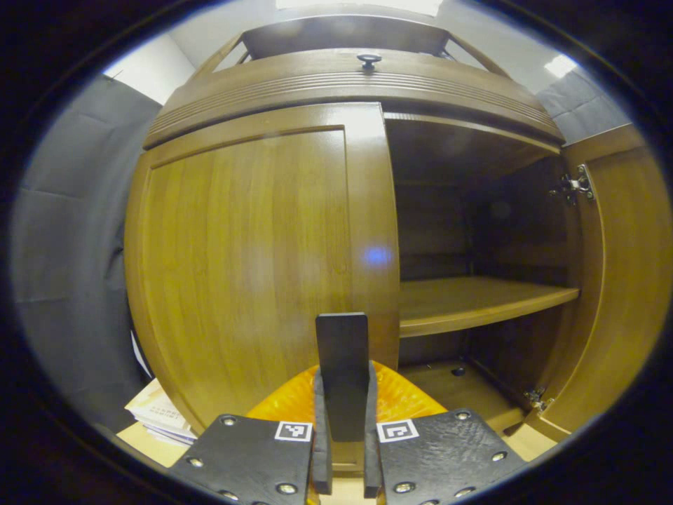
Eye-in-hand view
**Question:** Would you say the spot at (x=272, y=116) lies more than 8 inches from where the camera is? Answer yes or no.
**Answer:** no

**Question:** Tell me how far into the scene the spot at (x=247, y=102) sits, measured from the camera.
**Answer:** 5.9 inches

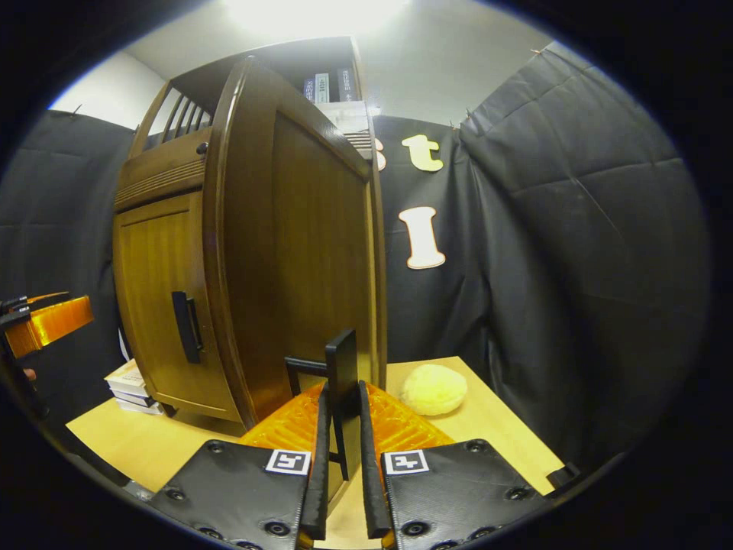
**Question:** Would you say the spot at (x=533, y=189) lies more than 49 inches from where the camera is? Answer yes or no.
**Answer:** no

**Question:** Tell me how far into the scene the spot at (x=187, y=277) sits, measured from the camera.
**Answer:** 13.2 inches

